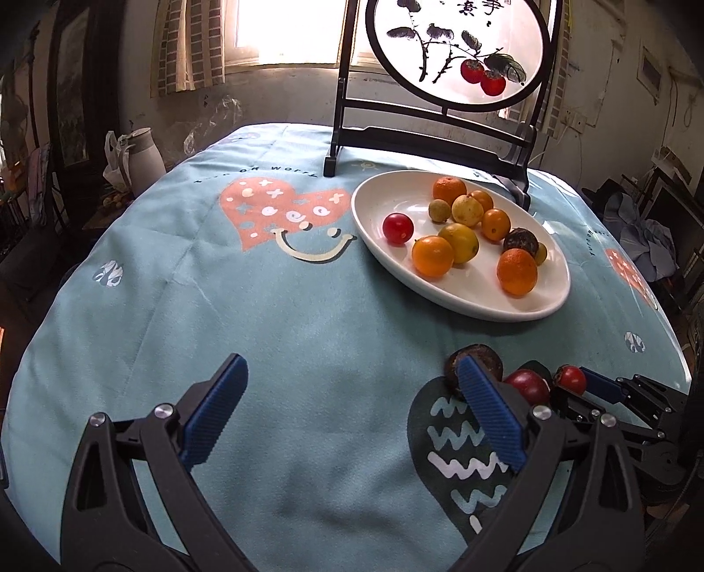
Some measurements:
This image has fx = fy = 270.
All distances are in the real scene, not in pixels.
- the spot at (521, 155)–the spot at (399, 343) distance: 44.1 cm.
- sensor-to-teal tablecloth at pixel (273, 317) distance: 19.0 cm.
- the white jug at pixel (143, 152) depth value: 58.5 cm.
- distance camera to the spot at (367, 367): 17.3 cm.
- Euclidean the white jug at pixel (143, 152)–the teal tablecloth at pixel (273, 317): 82.8 cm.
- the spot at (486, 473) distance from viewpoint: 12.4 cm.
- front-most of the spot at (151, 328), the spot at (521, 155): The spot at (151, 328).
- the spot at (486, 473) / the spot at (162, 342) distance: 23.9 cm.
